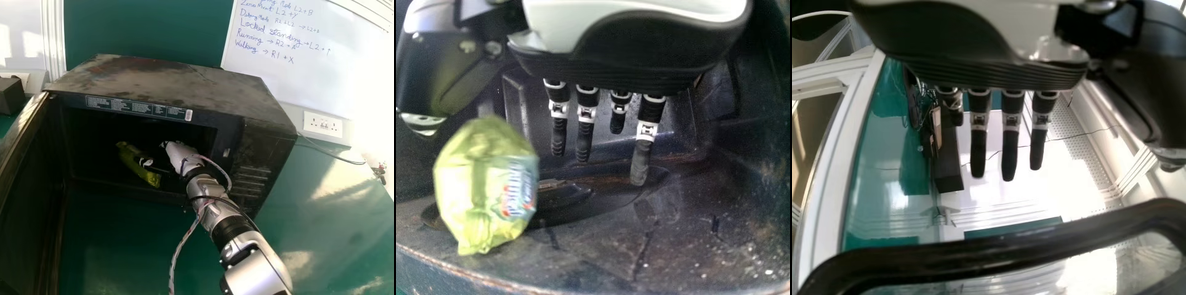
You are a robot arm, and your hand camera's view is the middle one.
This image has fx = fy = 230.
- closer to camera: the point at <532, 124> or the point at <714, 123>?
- The point at <714, 123>
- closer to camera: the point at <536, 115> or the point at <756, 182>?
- The point at <756, 182>
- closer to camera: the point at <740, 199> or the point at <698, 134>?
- The point at <740, 199>
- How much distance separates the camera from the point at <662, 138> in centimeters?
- 30.3 centimeters
